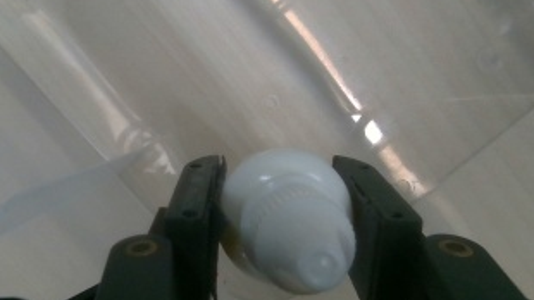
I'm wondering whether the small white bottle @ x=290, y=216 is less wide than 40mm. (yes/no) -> Yes.
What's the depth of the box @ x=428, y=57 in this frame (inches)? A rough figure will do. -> Looks like 6in.
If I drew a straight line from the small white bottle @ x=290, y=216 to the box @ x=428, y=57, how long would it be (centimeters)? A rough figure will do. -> It's about 12cm.
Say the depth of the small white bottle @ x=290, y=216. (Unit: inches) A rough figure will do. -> I'd say 3in.
